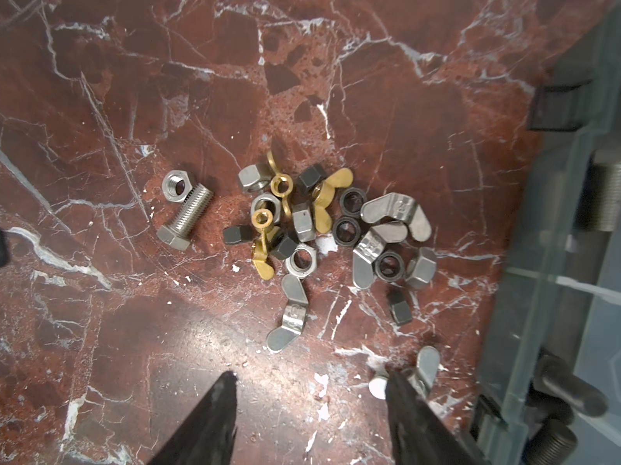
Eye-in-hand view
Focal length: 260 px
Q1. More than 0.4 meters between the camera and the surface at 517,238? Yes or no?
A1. no

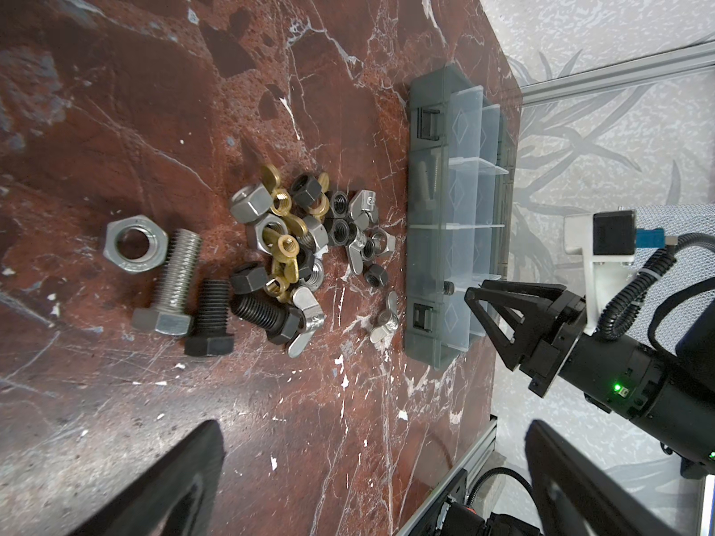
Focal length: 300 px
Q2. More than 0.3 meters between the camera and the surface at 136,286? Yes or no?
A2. no

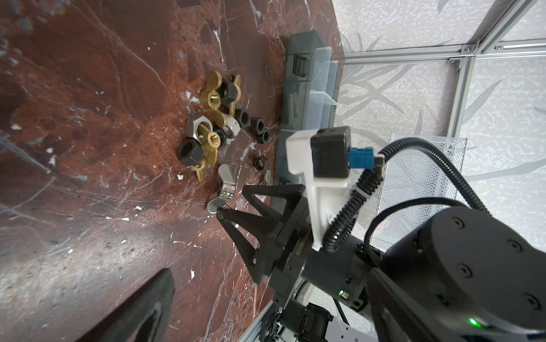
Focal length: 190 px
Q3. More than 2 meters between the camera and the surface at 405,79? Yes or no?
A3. no

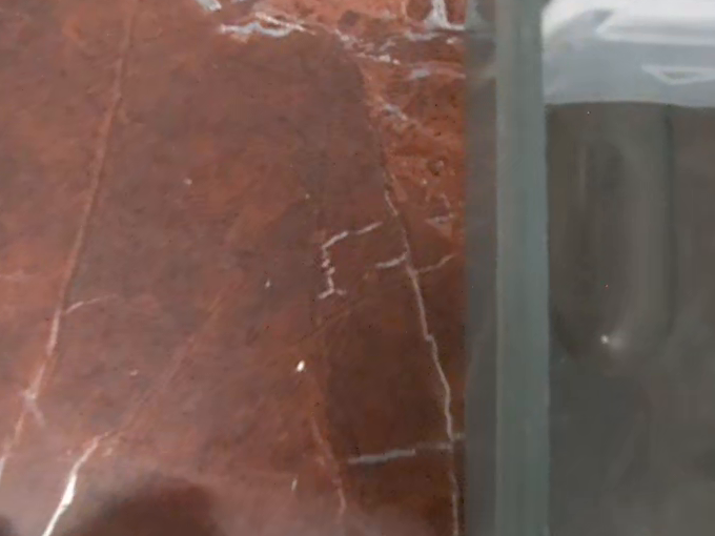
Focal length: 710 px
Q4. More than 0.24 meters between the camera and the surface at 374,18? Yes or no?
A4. no

